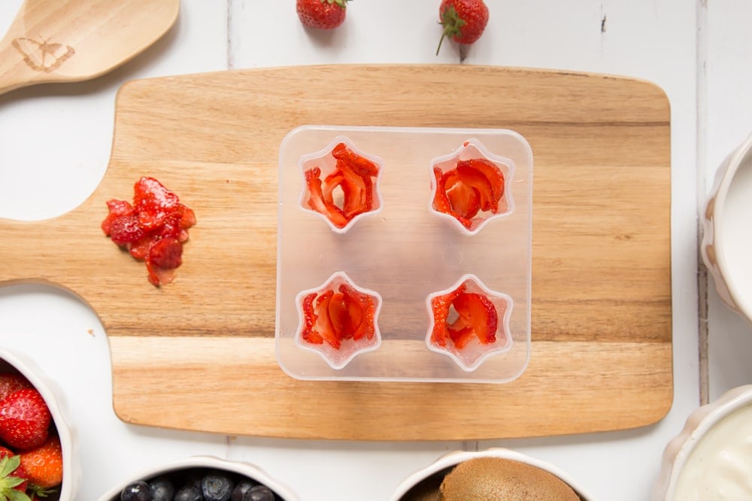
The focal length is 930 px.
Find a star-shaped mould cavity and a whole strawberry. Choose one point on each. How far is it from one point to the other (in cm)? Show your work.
Star-shaped mould cavity: pixel (338, 320), depth ≈ 50.5 cm
Whole strawberry: pixel (43, 463), depth ≈ 49.5 cm
Difference in the image plane ≈ 17.4 cm
Depth difference = 50.5 - 49.5 = 1.0 cm
Straight-line distance = √(difference in the image plane² + depth difference²) = √(17.4² + 1.0²) = 17.4 cm
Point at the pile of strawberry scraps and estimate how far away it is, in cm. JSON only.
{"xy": [151, 227], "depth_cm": 51.9}
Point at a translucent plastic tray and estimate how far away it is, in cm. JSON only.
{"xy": [402, 254], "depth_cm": 51.8}
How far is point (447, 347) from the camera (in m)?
0.50
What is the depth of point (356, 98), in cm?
52.7
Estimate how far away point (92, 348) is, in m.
0.54
